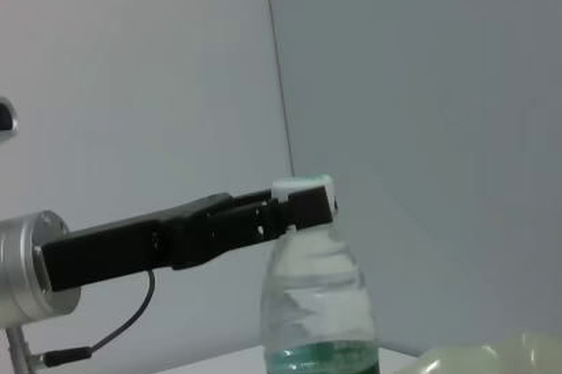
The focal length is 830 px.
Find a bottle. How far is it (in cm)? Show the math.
Position in the image: (318, 328)
Opposite edges: (267, 372), (377, 360)
Apparent size = sqrt((377 - 267)^2 + (372 - 360)^2) = 111 px
True size: about 5.9 cm
Distance = focal length * true size / apparent size = 830 * 5.9 / 111 = 44.1 cm
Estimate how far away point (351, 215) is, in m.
0.867
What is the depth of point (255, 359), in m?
0.868
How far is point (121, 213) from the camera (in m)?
0.871
